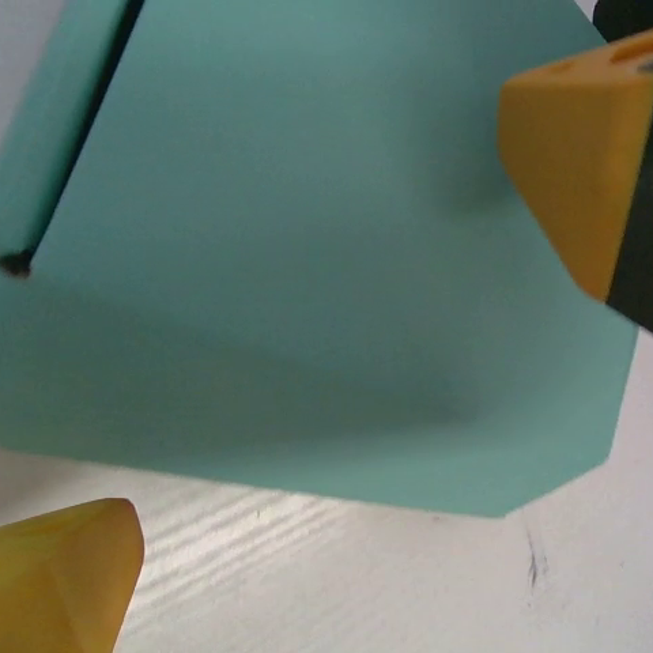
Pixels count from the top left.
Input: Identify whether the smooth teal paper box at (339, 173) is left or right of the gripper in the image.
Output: left
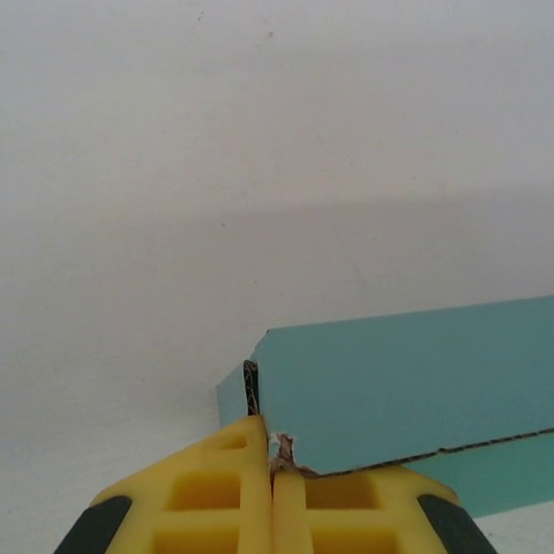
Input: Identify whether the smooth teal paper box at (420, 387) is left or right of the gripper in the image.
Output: right
